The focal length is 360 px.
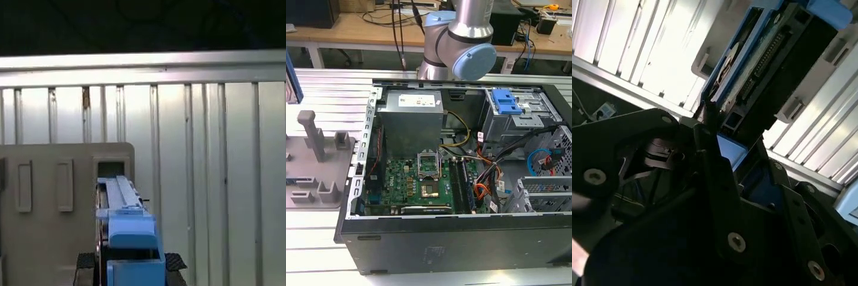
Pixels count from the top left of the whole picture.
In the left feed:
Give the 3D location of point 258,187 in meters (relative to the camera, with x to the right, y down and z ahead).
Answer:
(0.135, 0.052, 0.446)

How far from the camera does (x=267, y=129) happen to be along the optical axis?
0.44 metres

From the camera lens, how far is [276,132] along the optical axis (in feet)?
1.46

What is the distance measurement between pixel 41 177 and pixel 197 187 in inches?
7.21

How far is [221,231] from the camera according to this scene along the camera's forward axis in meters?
0.44

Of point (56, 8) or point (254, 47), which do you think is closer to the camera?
point (56, 8)

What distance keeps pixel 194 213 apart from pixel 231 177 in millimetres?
61

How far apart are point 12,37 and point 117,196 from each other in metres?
1.17

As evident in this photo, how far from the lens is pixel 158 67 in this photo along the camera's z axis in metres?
0.43

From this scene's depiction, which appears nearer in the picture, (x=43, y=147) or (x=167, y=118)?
(x=43, y=147)

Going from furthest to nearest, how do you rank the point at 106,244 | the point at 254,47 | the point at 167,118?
the point at 254,47 → the point at 167,118 → the point at 106,244

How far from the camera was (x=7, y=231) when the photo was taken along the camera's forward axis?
1.325 feet

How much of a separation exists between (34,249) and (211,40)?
107.1 centimetres

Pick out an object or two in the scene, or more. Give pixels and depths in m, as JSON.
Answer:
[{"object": "disk", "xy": [128, 273], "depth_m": 0.127}, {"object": "holder", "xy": [43, 219], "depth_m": 0.407}]

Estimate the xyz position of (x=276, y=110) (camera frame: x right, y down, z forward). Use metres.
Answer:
(0.156, -0.039, 0.445)

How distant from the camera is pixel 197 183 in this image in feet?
1.44

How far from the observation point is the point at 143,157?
0.43 metres

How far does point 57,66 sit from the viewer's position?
1.352ft
